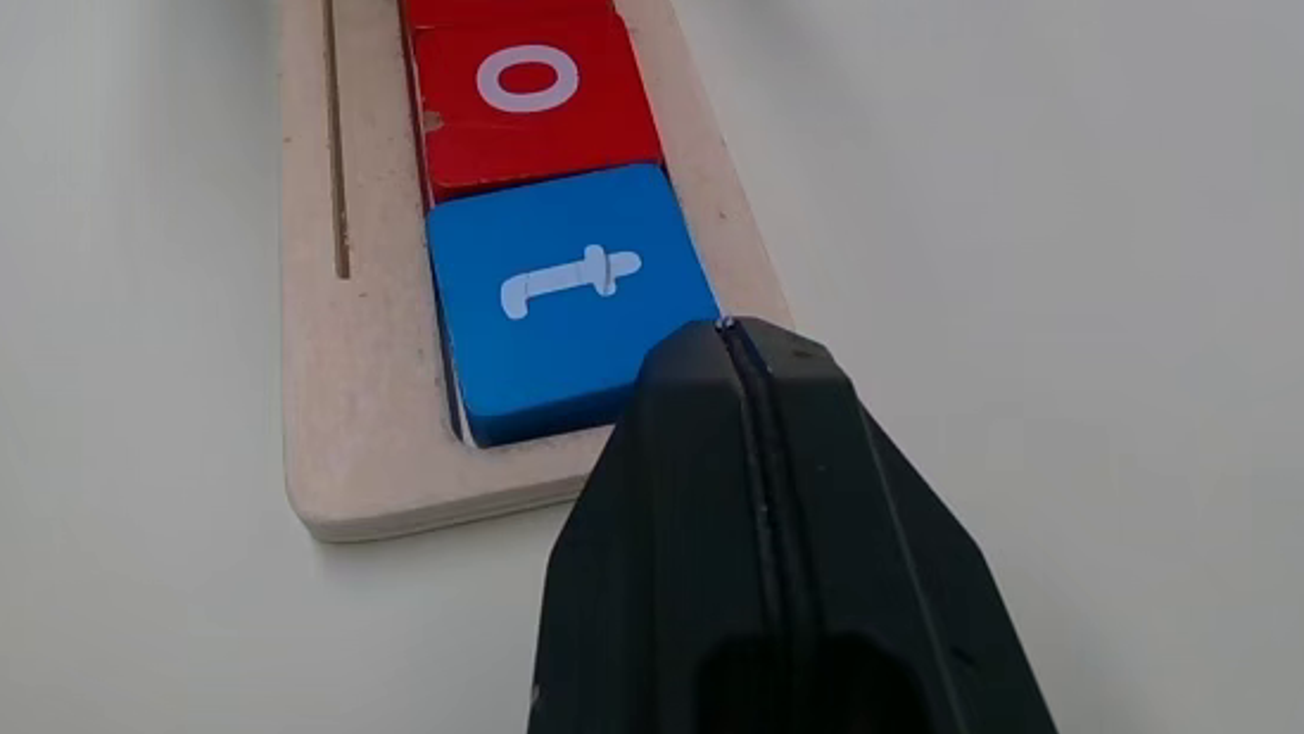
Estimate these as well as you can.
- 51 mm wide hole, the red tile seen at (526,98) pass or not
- yes
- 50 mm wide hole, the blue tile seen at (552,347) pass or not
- yes
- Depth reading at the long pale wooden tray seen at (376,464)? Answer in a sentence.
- Seen from the camera, the long pale wooden tray seen at (376,464) lies at a depth of 108 mm.
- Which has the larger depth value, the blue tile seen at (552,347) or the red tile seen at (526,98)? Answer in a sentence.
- Comparing the blue tile seen at (552,347) with the red tile seen at (526,98), the object at greater depth is the red tile.
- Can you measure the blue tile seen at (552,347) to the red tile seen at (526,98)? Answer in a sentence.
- As the crow flies, the blue tile seen at (552,347) to the red tile seen at (526,98) is 40 mm.
